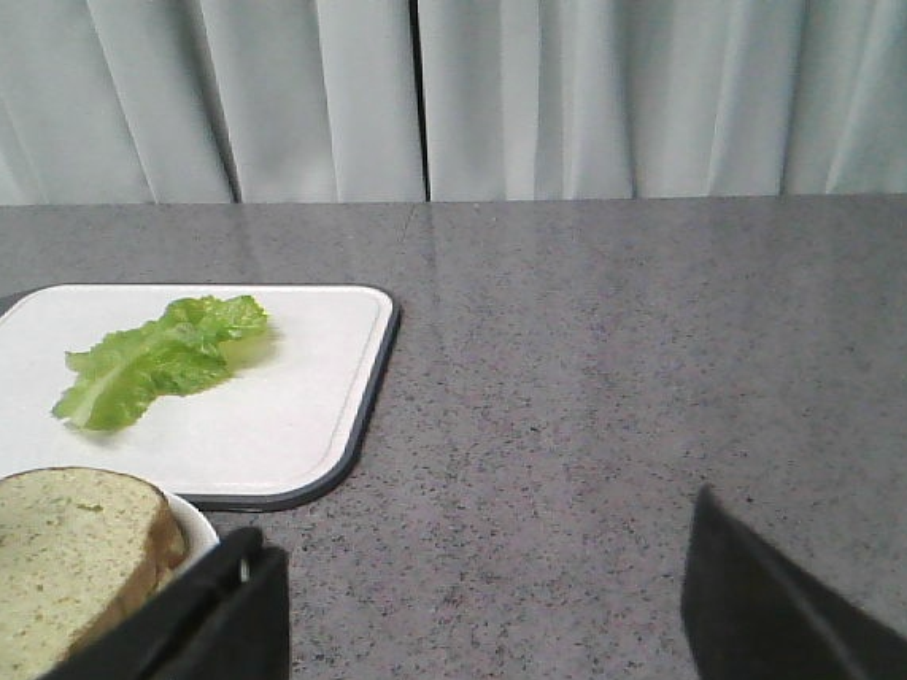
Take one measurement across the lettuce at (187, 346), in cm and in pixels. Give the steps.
Physical span ≈ 14.6 cm
Endpoints: (53, 411), (262, 310)
Span in pixels = √((262 − 53)² + (411 − 310)²) = 232 px
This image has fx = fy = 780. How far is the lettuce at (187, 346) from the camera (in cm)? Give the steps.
Depth = focal length × physical span ÷ span in pixels = 780 × 14.6 ÷ 232 = 49.1 cm
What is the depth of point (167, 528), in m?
0.37
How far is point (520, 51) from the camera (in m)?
0.69
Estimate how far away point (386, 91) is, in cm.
71.7
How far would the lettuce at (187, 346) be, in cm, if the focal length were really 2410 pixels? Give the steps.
Depth = focal length × physical span ÷ span in pixels = 2410 × 14.6 ÷ 232 = 151.7 cm
